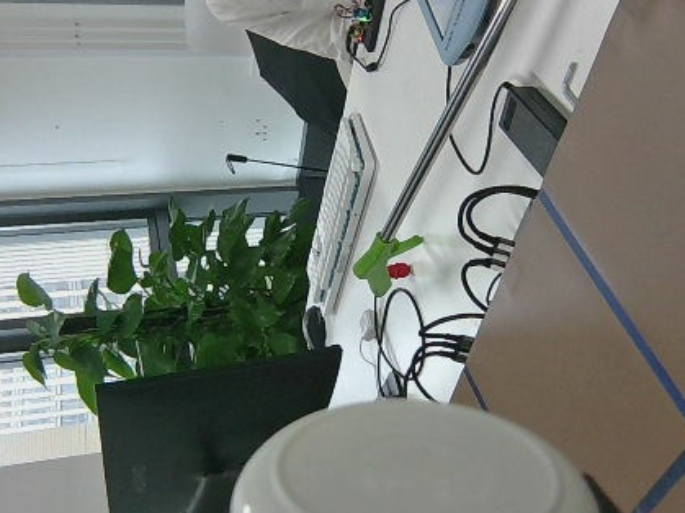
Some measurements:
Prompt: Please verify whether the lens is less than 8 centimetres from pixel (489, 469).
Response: no

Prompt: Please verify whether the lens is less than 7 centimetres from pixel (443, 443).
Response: no

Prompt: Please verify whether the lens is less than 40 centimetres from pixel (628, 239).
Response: no

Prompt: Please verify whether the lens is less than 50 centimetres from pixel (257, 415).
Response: no

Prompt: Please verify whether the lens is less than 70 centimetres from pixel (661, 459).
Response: yes

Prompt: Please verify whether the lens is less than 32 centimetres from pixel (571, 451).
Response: no

